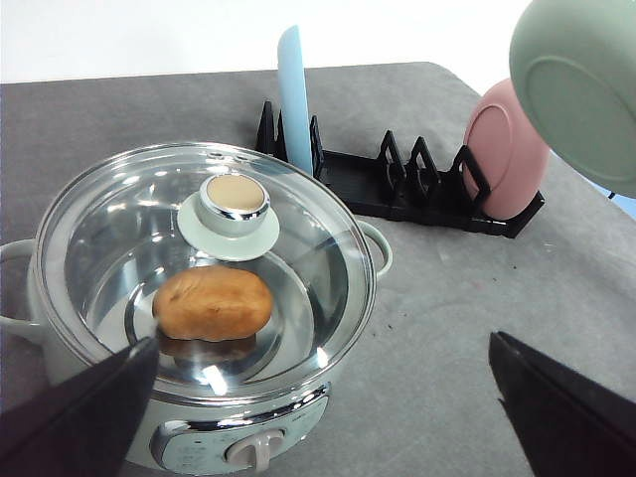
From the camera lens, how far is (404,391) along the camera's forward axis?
0.462 m

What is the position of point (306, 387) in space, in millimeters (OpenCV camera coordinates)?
(-16, 98, 295)

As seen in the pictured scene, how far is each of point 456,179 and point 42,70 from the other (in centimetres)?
62.6

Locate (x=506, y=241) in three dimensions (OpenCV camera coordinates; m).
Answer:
(0.269, 0.006, 0.694)

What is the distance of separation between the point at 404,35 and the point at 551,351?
2.446 ft

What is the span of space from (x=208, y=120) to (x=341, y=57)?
38.6 centimetres

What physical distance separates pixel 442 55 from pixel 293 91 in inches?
31.05

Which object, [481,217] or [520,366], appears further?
[481,217]

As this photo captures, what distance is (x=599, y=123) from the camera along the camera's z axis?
0.344 metres

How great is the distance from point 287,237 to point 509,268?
37.0cm

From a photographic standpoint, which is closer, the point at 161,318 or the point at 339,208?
the point at 161,318

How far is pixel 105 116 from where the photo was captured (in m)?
0.621

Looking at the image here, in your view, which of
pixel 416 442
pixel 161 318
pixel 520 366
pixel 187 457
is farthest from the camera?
pixel 416 442

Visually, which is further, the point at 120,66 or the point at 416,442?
the point at 120,66

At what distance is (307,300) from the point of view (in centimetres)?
43.4

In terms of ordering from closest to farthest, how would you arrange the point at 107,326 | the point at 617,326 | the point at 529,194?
1. the point at 107,326
2. the point at 529,194
3. the point at 617,326

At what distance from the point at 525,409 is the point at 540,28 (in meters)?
0.333

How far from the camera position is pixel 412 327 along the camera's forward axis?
0.523 metres

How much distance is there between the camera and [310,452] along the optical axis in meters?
0.395

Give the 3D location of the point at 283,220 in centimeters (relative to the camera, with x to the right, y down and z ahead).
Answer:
(-4.5, -1.7, 43.0)

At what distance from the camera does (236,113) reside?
2.375 ft

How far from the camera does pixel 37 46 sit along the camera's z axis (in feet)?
1.971

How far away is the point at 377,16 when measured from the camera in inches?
36.21
